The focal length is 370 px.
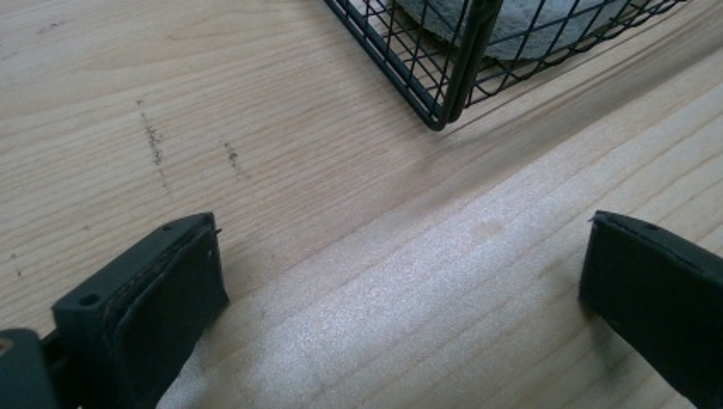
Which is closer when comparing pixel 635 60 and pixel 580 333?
pixel 580 333

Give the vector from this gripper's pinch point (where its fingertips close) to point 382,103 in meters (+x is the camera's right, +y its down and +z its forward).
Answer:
(-0.002, -0.042, 0.014)

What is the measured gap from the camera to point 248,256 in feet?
0.339

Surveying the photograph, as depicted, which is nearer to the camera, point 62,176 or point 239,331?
point 239,331

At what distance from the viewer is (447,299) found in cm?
9.7

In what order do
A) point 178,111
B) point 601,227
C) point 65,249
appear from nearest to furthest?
point 601,227 < point 65,249 < point 178,111

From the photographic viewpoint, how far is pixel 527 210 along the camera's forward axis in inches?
4.27

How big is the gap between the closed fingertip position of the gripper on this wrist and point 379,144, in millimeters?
28

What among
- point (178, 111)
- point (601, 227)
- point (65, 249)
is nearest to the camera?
point (601, 227)

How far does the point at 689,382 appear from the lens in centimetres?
6.6

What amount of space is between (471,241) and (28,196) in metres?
0.134

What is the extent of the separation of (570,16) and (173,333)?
5.06 inches

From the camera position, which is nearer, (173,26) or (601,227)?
(601,227)

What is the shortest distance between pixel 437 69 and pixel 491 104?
23 millimetres

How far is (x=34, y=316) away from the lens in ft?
0.317

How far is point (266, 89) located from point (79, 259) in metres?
0.078

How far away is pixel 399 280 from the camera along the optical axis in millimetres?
100

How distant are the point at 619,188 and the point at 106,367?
13.2 centimetres

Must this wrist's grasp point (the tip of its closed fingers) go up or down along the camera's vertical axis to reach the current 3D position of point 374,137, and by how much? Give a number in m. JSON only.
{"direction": "up", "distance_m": 0.030}

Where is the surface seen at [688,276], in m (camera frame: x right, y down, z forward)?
(0.056, 0.012, 0.064)

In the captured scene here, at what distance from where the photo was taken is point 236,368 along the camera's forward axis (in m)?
0.090

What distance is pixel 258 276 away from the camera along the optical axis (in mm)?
101

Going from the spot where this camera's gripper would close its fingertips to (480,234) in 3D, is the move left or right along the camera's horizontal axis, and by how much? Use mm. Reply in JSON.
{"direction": "right", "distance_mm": 24}

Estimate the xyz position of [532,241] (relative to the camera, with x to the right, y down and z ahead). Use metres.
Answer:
(0.048, 0.010, 0.104)

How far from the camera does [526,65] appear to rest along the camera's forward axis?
13.3cm

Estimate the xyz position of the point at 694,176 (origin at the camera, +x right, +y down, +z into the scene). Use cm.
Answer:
(10.2, -0.9, 11.3)
